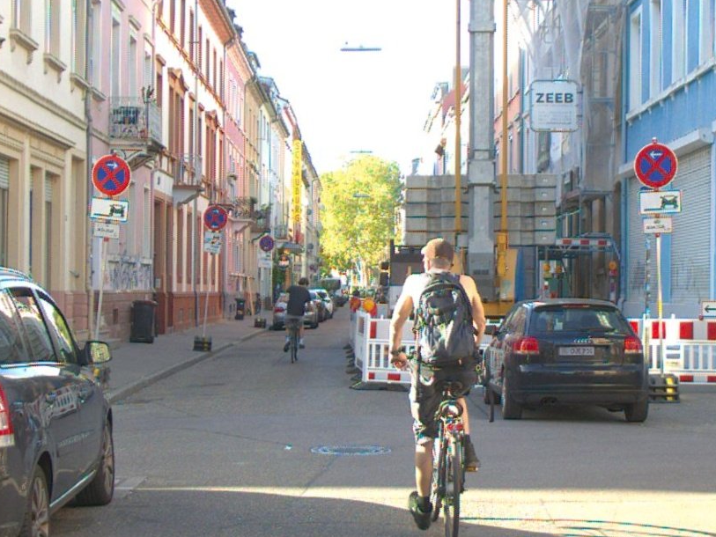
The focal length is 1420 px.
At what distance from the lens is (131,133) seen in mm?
33420

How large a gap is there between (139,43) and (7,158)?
1370 centimetres

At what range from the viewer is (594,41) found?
36.7 metres

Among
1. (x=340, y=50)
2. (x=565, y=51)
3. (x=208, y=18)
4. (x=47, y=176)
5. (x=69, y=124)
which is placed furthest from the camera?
(x=208, y=18)

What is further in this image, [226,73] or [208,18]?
[226,73]

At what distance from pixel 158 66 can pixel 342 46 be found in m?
7.58

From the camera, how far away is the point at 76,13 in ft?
98.4

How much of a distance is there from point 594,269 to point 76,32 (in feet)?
48.5

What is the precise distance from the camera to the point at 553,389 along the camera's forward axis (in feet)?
54.9

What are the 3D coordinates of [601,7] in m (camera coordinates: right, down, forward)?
(5.50, -5.62, 32.05)

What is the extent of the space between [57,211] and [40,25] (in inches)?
150

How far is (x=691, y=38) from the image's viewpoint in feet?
85.5

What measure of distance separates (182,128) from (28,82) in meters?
21.7

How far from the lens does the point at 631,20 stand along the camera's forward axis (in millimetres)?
31860

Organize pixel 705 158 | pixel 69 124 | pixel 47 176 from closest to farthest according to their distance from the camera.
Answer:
pixel 705 158
pixel 47 176
pixel 69 124

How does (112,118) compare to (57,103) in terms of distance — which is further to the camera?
(112,118)

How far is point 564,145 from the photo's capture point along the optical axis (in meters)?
35.1

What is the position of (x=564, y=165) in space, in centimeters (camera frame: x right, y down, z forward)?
(513, -245, 3520)

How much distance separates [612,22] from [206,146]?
2361 centimetres

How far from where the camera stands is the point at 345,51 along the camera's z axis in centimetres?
4677

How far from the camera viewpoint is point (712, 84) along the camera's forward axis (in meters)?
24.4

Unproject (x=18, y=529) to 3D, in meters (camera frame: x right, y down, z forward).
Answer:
(-1.68, 1.23, 7.04)

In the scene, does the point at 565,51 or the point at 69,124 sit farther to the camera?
the point at 565,51
